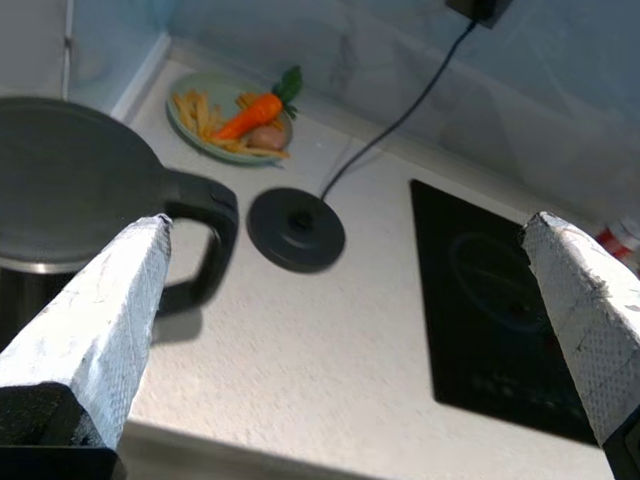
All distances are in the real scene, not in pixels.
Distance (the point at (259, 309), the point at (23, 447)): 48.1 cm
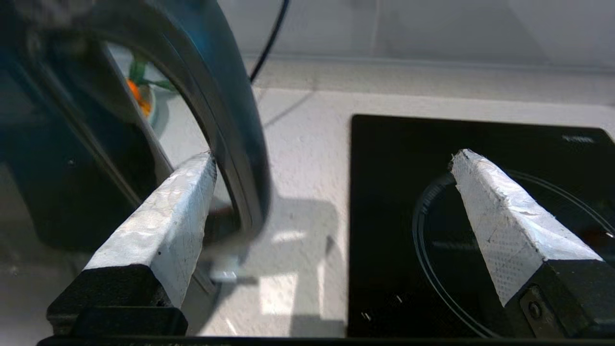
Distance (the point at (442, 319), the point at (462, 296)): 2.8 cm
